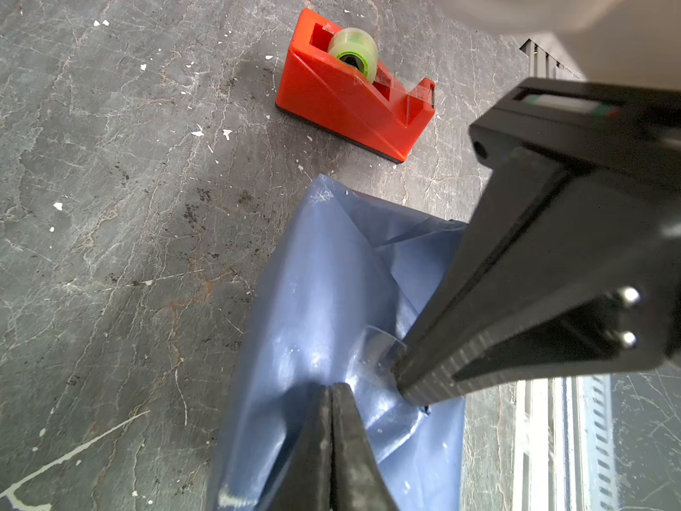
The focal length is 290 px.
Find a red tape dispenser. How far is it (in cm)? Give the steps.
Pixel: (339, 89)
Edges: (287, 54), (429, 120)
Apparent span = √((429 - 287)² + (120 - 54)²) = 157 px
True span ≈ 14.1 cm
Depth = focal length · true span / apparent span = 290 · 14.1 / 157 = 26.0 cm
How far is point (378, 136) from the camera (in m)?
0.293
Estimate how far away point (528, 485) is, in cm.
24.8
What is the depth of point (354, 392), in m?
0.090
